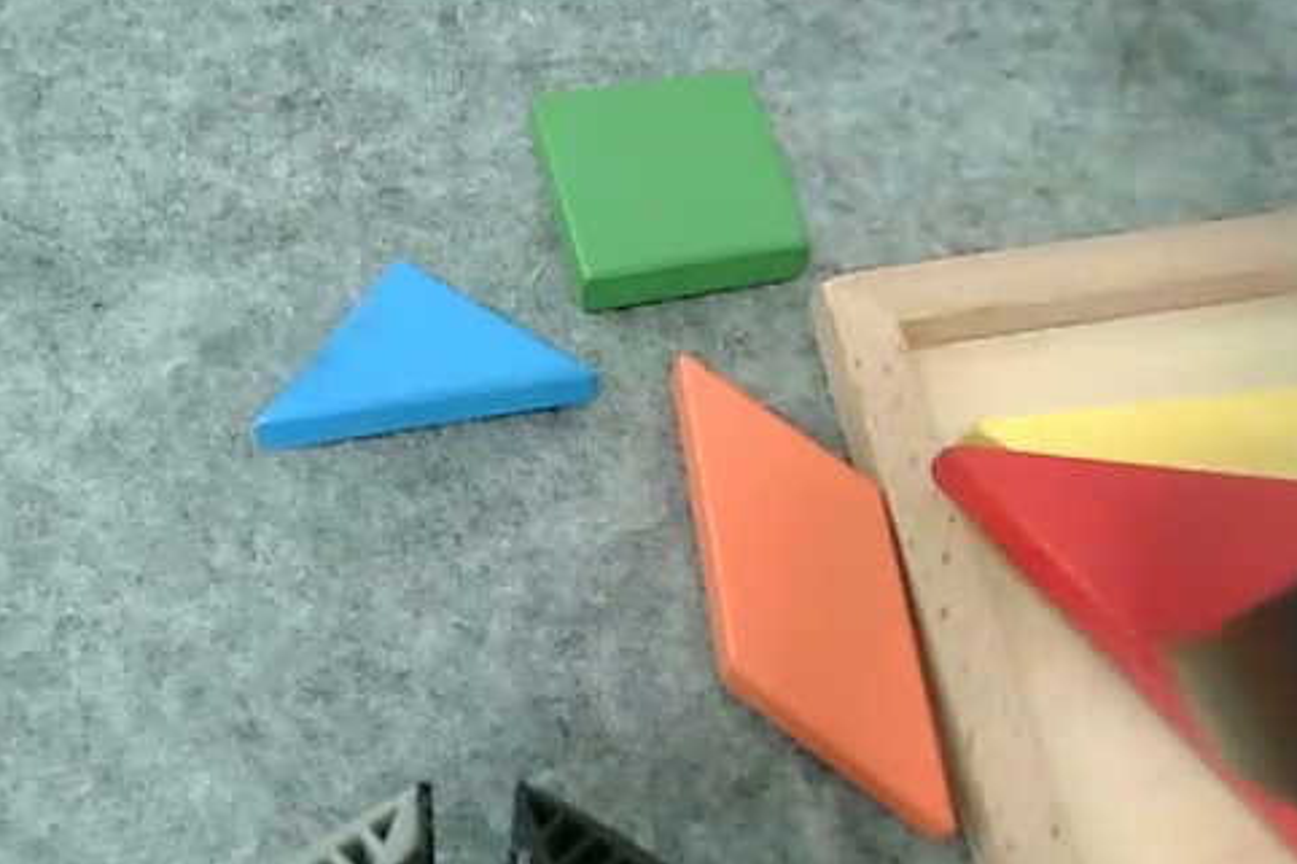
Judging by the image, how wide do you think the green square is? 1.4 inches
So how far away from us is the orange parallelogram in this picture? 6.1 inches
